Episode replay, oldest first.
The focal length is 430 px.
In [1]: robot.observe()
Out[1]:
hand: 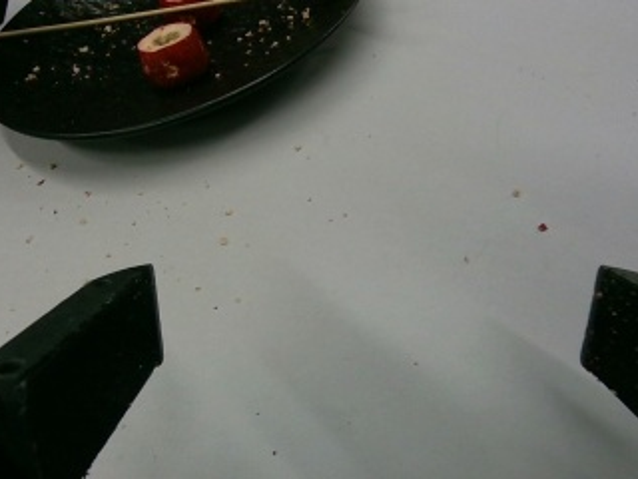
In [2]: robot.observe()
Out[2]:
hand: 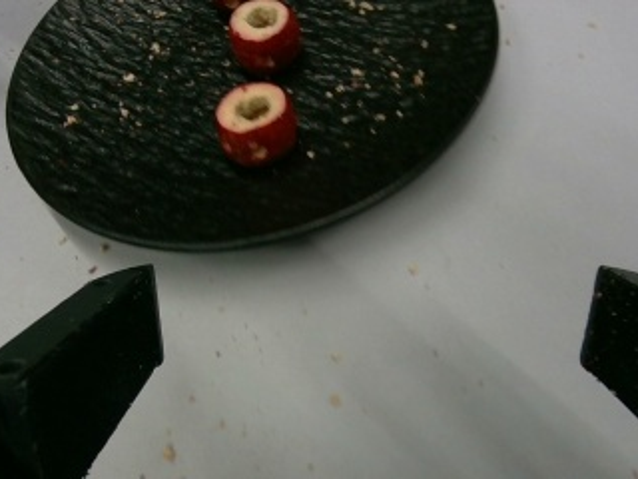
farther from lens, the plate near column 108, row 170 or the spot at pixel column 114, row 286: the plate near column 108, row 170
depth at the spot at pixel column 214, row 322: 15 centimeters
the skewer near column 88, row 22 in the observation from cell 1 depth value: 25 centimeters
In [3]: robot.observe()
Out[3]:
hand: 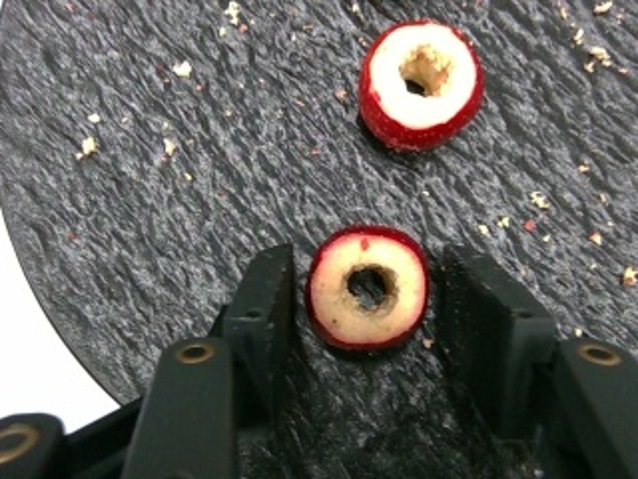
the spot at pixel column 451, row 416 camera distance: 11 centimeters
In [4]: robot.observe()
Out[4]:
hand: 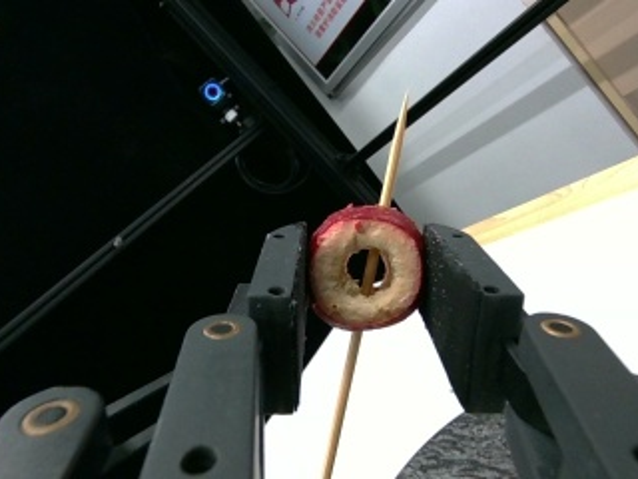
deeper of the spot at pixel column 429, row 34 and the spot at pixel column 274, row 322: the spot at pixel column 429, row 34
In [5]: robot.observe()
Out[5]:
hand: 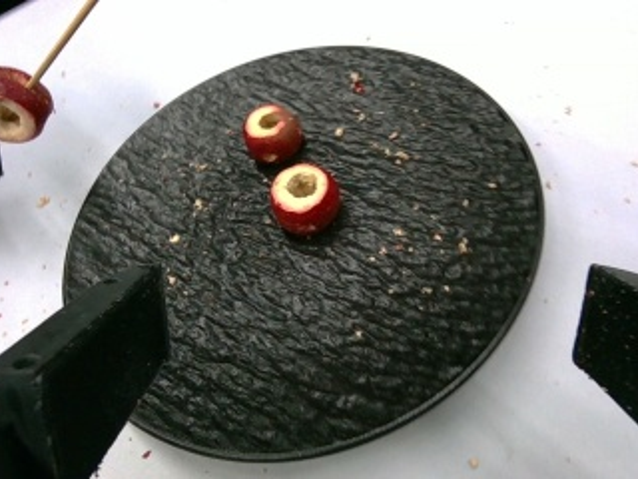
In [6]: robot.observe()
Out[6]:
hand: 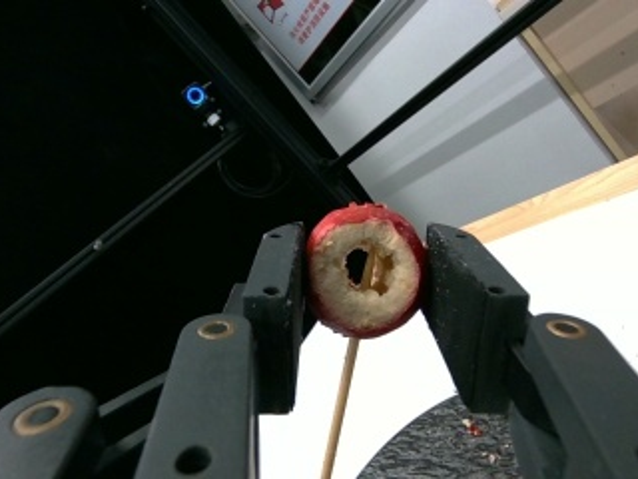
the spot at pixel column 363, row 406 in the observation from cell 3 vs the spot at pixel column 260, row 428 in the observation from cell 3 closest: the spot at pixel column 260, row 428 in the observation from cell 3
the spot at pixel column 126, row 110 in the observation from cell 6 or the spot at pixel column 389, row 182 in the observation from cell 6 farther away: the spot at pixel column 389, row 182 in the observation from cell 6
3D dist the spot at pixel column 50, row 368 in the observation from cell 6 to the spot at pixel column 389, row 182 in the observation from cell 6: 135 centimeters
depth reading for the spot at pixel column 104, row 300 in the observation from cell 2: 7 centimeters
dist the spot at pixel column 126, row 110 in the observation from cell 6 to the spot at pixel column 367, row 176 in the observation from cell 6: 97 centimeters
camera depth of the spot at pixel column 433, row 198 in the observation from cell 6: 177 centimeters
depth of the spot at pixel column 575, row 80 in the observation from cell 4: 128 centimeters
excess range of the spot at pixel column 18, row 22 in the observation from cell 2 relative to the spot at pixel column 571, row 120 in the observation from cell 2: 8 centimeters
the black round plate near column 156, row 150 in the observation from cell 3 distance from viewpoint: 12 centimeters
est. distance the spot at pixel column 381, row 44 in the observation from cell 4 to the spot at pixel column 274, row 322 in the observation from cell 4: 163 centimeters
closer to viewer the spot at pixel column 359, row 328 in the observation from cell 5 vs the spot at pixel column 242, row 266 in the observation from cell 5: the spot at pixel column 359, row 328 in the observation from cell 5
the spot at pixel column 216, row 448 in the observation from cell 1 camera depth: 12 centimeters
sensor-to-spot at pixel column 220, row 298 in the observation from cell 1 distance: 14 centimeters
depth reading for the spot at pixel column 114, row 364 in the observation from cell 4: 120 centimeters
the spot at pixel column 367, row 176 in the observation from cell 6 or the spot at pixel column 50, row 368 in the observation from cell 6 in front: the spot at pixel column 50, row 368 in the observation from cell 6
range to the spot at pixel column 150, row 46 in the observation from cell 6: 151 centimeters
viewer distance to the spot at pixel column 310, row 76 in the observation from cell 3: 12 centimeters
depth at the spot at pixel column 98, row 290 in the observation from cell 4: 121 centimeters
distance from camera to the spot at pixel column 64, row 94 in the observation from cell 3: 12 centimeters
